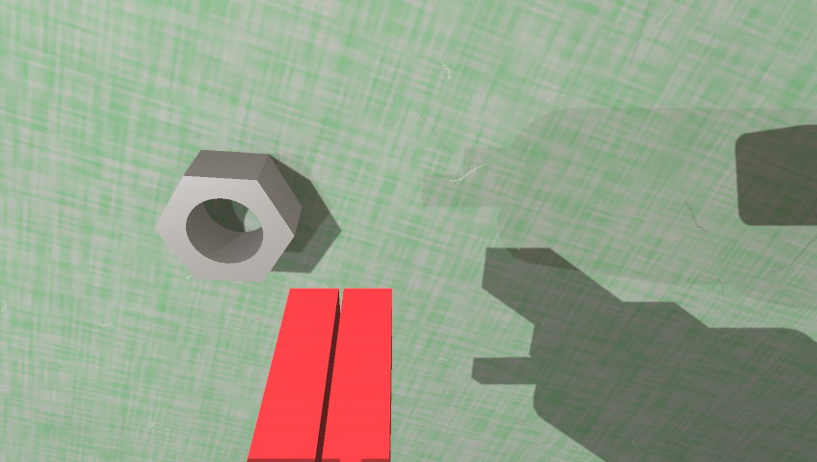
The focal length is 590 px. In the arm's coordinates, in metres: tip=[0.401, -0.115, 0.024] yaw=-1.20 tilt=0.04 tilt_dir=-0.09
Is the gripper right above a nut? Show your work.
Nut: pixel (222, 243)
Spot straight below the gripper: (358, 166)
Offset right in the image ≈ -0.039 m
Offset up in the image ≈ -0.021 m
Image right, in the arm's axes = (cos(yaw), sin(yaw)) = (cos(-1.20), sin(-1.20)) = (0.362, -0.932)
Image up, in the arm's axes = (-sin(yaw), cos(yaw)) = (0.932, 0.362)
Move = offset right * image right + offset up * image up = -0.039 * (0.362, -0.932) + (-0.021) * (0.932, 0.362) = (-0.034, 0.029) m
Target = tip + move = (0.401, -0.115) + (-0.034, 0.029) = (0.367, -0.086) m
Distance to move = sqrt((-0.034)^2 + 0.029^2) = 0.045 m
Lined up (within 0.02 m)? 0.045 >= 0.02, so no
